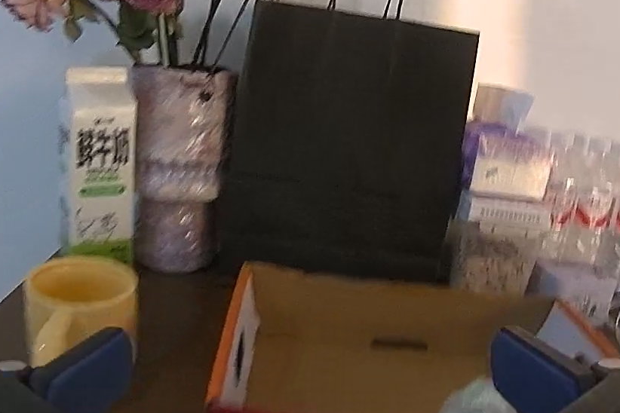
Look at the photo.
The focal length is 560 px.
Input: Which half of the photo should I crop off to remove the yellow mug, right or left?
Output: Left
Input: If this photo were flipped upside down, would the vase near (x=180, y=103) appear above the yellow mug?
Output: No
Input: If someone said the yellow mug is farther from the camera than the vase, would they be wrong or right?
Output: Wrong
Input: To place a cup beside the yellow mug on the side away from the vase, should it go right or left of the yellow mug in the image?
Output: Left
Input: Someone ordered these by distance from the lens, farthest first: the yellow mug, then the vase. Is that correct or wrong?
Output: Wrong
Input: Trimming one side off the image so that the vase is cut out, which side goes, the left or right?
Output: Left
